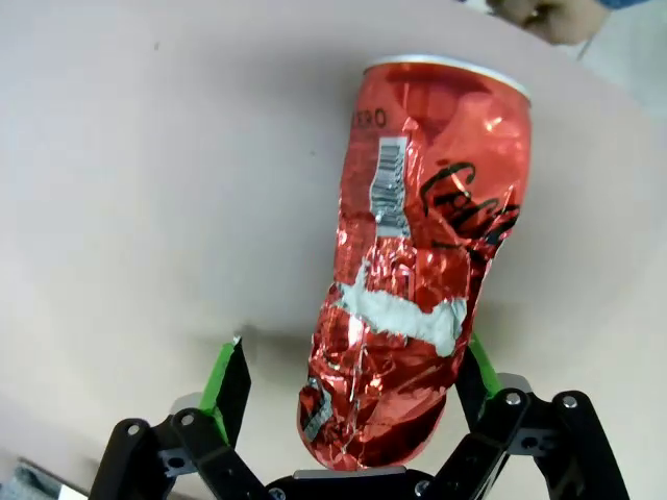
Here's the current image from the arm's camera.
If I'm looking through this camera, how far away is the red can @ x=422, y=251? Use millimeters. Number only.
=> 94
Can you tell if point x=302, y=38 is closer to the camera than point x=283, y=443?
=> yes
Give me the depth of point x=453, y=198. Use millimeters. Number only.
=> 90
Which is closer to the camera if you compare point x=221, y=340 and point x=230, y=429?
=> point x=230, y=429
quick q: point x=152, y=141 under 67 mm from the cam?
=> no
